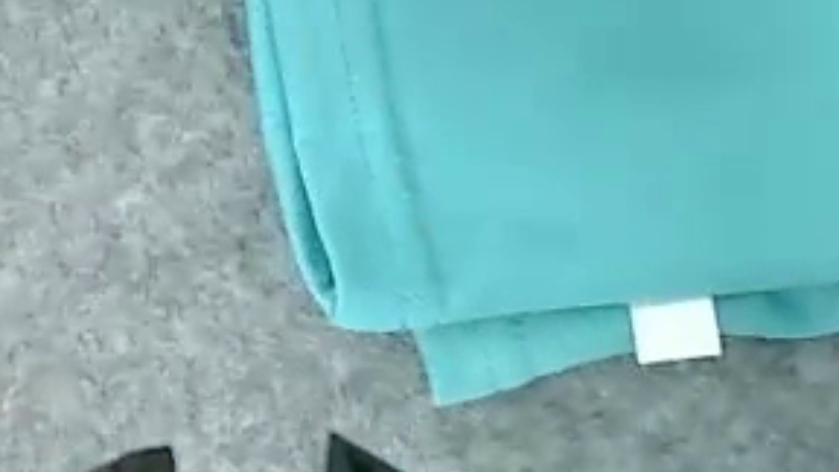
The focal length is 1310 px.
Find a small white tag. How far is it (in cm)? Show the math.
Position in the image: (677, 330)
Opposite edges: (634, 335), (718, 326)
Size in the image = sqrt((718 - 634)^2 + (335 - 326)^2) = 84 px
Physical size: about 1.4 cm
Distance = focal length * physical size / size in the image = 1310 * 1.4 / 84 = 21.8 cm
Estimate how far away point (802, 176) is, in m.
0.225
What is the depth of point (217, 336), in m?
0.247
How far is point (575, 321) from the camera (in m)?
0.227
